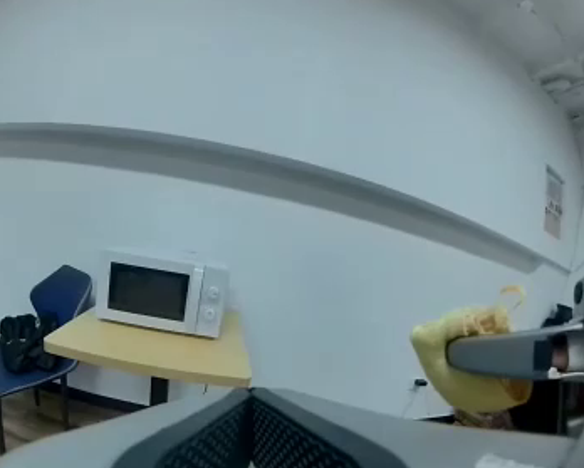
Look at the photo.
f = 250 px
Checking: how far is pixel column 366, row 98 from my camera right now? Measure in feet. approximately 4.2 ft
Checking: how far is pixel column 62, row 242 from my camera right now? Measure in feet. approximately 3.3 ft
Give me the range from the camera to pixel column 170, row 74. Measure in feet. approximately 3.3 ft
Checking: how far is pixel column 207, row 223 from my camera right now? Measure in feet. approximately 4.0 ft
